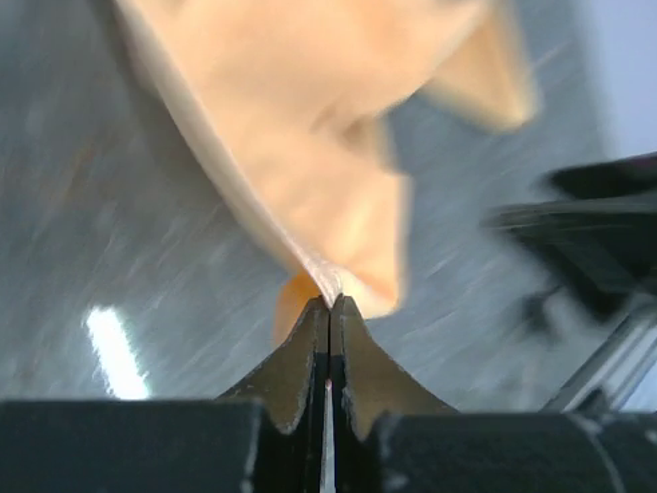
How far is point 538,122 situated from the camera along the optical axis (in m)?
0.543

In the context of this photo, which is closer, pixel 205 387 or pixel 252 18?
pixel 252 18

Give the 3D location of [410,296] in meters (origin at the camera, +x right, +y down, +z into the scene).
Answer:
(0.062, 0.038, 0.397)

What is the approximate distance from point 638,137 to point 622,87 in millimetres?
65

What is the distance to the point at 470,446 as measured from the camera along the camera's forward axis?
0.104 feet

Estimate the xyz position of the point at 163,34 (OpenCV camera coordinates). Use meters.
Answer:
(-0.079, -0.102, 0.253)

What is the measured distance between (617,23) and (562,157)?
0.669 feet

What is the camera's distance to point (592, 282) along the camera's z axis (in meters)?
0.238

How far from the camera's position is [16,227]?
9.27 inches

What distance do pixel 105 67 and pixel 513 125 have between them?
15.02 inches

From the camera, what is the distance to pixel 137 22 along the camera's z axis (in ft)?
0.859

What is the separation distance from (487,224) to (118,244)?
1.063 ft

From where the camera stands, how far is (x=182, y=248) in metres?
0.285

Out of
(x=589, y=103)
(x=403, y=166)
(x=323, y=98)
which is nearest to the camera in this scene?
(x=323, y=98)

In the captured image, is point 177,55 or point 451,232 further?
point 451,232

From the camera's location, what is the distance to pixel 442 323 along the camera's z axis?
16.50 inches

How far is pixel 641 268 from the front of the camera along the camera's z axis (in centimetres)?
22.1

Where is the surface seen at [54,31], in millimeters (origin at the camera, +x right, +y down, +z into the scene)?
(-132, -103, 251)

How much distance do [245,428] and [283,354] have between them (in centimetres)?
6.8

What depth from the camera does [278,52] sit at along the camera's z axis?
0.887 ft

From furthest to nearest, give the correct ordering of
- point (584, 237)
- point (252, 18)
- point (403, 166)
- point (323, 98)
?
point (403, 166) > point (323, 98) > point (252, 18) > point (584, 237)

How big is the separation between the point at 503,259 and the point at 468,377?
116mm
